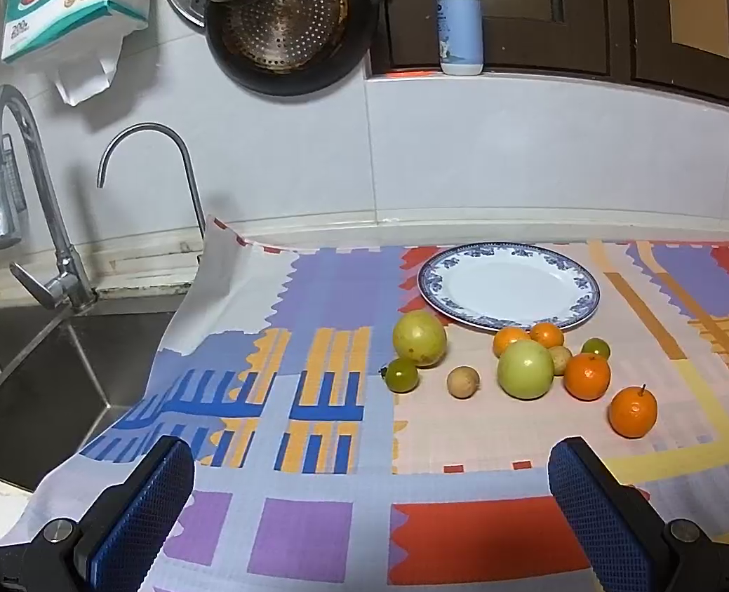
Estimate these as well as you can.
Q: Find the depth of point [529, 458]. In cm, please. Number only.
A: 28.2
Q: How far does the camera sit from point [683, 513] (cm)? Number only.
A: 21.0
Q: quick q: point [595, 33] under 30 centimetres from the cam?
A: nope
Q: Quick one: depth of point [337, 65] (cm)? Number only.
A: 48.8
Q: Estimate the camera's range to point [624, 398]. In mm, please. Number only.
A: 282
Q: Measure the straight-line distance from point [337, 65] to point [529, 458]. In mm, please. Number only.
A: 482
